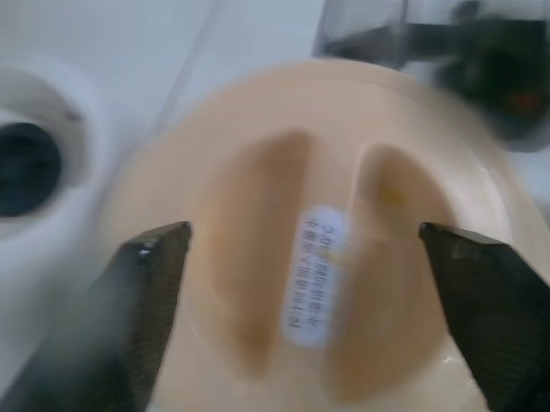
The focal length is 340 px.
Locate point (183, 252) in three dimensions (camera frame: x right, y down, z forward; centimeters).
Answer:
(-2.5, 1.3, 9.2)

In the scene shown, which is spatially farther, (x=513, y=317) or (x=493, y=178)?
(x=493, y=178)

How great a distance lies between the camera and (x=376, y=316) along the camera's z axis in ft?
0.339

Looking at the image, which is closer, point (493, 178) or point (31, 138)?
point (493, 178)

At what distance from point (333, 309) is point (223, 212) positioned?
0.047m

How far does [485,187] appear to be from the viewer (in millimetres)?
108

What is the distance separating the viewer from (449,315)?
8.5 cm

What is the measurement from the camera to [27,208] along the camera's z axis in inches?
6.02

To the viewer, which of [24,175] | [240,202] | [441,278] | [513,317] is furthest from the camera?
[24,175]

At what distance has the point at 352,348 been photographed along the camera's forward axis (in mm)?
100

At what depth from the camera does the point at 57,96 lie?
152mm

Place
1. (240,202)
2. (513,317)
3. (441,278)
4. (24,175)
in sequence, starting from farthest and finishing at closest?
1. (24,175)
2. (240,202)
3. (441,278)
4. (513,317)

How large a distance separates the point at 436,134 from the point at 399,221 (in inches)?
1.22

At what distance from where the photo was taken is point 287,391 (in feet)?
0.311

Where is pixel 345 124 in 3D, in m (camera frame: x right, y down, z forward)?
(0.023, -0.026, 0.108)

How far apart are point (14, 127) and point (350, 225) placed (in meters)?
0.166

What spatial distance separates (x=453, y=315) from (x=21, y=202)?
0.177 metres

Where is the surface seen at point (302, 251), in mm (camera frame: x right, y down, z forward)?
(8, 13, 98)

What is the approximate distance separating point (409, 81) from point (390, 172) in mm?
34

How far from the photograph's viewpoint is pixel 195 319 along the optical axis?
10.7 cm

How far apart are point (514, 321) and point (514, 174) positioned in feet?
0.226

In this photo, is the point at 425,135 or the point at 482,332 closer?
the point at 482,332

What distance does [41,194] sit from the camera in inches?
6.09
